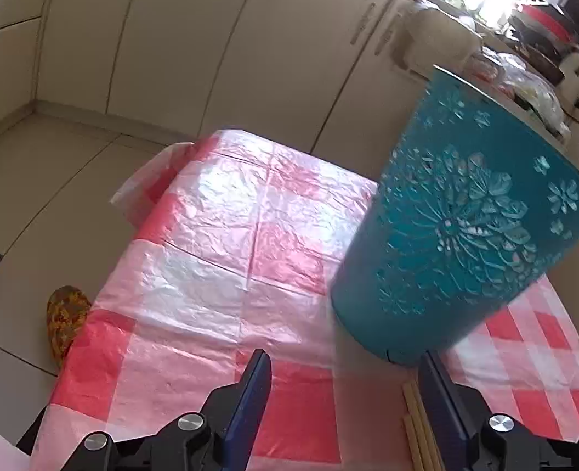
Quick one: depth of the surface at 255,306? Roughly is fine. Somewhere near 8 inches.
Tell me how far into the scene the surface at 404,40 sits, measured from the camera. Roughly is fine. Approximately 31 inches.
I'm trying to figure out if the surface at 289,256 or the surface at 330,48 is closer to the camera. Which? The surface at 289,256 is closest.
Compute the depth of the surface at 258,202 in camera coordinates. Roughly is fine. The camera is 11 inches from the surface at 258,202.
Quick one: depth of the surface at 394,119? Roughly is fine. Its depth is about 38 inches.
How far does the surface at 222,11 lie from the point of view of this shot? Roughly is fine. 32 inches from the camera.
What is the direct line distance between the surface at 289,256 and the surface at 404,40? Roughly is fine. I'd say 33 inches.
